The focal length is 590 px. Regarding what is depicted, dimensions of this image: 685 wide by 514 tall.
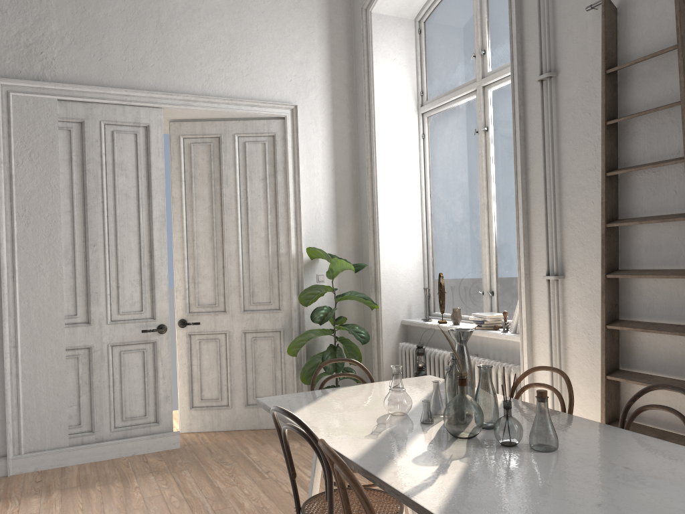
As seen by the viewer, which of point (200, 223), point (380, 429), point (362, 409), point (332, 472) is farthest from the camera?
point (200, 223)

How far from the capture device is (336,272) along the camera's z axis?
16.7 feet

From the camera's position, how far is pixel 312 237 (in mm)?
5461

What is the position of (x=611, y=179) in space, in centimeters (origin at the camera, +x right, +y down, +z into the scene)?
(136, -42, 300)

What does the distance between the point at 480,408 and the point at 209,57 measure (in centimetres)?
398

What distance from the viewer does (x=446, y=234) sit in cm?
527

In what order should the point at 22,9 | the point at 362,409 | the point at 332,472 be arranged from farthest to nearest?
the point at 22,9, the point at 362,409, the point at 332,472

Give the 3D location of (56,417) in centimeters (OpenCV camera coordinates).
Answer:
(-218, 119, 453)

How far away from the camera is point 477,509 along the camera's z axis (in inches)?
65.2

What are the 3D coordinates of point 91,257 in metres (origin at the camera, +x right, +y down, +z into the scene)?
(-1.98, -0.04, 4.67)

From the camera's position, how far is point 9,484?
4177 mm

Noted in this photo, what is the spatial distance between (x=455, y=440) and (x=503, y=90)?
3117mm

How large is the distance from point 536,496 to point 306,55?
4633 mm

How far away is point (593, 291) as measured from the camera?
10.5ft

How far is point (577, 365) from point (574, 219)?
818mm

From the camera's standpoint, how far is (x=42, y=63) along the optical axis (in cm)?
453

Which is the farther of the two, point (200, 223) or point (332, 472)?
point (200, 223)

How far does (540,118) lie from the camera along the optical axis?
11.5 feet

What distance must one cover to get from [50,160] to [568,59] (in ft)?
12.2

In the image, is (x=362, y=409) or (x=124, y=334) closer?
(x=362, y=409)

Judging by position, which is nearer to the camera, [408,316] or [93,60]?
[93,60]

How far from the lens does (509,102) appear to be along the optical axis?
4.49 meters

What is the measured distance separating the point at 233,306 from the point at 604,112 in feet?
11.5
